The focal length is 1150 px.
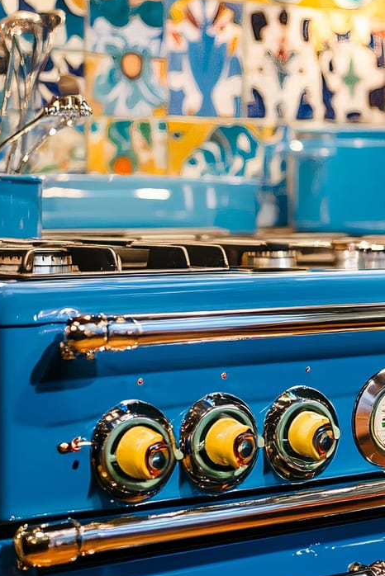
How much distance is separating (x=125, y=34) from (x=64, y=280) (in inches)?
31.3

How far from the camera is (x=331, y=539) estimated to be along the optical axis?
1031mm

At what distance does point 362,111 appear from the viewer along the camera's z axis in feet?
6.07

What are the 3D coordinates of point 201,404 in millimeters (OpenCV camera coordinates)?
(7, 95, 948)

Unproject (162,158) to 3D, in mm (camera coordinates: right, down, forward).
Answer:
(-43, -187, 1671)

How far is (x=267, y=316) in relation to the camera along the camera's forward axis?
38.4 inches

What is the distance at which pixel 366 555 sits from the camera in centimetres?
105

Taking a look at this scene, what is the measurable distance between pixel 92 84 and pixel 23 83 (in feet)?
0.39

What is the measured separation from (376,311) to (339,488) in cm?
16

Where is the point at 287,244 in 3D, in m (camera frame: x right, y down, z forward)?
(0.10, -0.04, 1.16)

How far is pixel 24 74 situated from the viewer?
149 cm

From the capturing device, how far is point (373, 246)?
45.2 inches

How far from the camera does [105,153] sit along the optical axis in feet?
5.33

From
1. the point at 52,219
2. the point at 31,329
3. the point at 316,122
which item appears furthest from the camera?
the point at 316,122

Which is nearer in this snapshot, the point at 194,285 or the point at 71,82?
the point at 194,285

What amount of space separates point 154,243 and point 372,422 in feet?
0.88

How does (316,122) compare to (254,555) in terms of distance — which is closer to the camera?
(254,555)

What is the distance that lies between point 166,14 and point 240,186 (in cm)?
27

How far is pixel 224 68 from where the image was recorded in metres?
1.72

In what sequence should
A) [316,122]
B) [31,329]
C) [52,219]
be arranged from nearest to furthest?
[31,329], [52,219], [316,122]

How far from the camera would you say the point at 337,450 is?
103cm

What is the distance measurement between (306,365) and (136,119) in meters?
0.73

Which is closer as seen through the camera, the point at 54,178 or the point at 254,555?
the point at 254,555
